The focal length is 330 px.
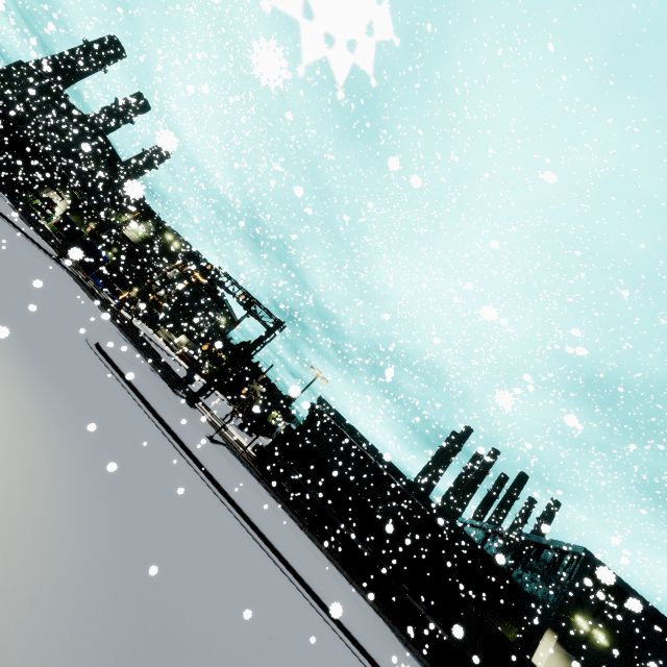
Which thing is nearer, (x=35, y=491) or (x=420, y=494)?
(x=35, y=491)

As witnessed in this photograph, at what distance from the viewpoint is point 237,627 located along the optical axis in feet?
21.3

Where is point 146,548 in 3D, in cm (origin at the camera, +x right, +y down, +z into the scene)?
(-342, 393, 609)

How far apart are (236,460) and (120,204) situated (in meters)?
57.1

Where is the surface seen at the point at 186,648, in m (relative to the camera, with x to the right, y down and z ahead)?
(-2.17, 4.65, 4.92)

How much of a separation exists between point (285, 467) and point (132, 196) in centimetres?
2691

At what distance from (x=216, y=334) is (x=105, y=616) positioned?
7883 cm

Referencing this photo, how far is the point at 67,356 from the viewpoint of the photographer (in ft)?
36.1

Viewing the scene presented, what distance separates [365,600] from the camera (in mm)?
19531

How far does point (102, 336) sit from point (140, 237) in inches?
2024

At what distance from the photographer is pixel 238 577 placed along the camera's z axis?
327 inches

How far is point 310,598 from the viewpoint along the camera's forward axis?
1149 centimetres

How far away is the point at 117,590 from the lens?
4723 millimetres

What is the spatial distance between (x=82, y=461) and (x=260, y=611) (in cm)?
530

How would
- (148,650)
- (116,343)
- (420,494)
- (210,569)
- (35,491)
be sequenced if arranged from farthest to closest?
(420,494)
(116,343)
(210,569)
(35,491)
(148,650)

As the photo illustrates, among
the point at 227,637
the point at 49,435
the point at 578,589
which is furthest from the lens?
the point at 578,589

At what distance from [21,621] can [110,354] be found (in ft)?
45.9

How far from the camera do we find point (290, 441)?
2825cm

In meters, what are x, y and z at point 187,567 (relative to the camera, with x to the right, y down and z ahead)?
(-2.96, 4.72, 6.73)

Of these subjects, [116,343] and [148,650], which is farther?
[116,343]

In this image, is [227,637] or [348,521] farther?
[348,521]

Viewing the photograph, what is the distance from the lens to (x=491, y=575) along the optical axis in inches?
1503

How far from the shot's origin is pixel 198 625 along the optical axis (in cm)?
558
